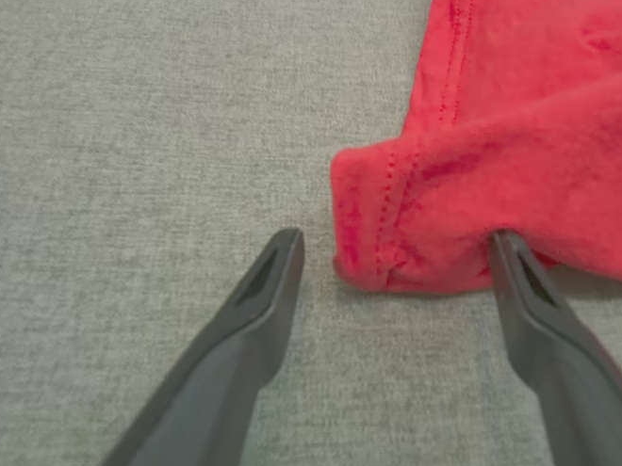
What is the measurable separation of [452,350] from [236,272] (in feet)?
0.185

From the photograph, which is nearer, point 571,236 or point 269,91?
point 571,236

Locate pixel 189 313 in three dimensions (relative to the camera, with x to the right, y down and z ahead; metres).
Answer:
(-0.028, 0.019, 0.112)

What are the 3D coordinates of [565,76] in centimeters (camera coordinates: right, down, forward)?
(8.1, -5.0, 13.6)

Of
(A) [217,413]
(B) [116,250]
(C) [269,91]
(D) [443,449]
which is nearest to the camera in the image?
(A) [217,413]

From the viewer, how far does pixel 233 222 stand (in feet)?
0.414

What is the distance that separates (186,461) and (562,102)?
107mm

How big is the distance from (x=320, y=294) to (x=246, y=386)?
0.135ft

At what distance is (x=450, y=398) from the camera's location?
0.335ft

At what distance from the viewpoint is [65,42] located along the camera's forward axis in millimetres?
168

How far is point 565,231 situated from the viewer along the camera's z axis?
0.334ft

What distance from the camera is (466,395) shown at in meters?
0.102

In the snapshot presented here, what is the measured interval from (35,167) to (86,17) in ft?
0.247

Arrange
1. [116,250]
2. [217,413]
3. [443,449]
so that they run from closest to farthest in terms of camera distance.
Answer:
1. [217,413]
2. [443,449]
3. [116,250]

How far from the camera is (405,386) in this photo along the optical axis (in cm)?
10.4

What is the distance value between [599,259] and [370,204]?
61 mm

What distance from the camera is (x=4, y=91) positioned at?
0.152 m

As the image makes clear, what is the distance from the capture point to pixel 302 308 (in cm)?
11.3

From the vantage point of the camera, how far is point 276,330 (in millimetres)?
85

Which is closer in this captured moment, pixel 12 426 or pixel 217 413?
pixel 217 413

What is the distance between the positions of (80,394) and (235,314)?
0.044m

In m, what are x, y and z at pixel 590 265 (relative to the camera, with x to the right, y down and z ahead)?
(0.070, 0.008, 0.108)

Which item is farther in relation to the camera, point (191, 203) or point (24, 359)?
point (191, 203)
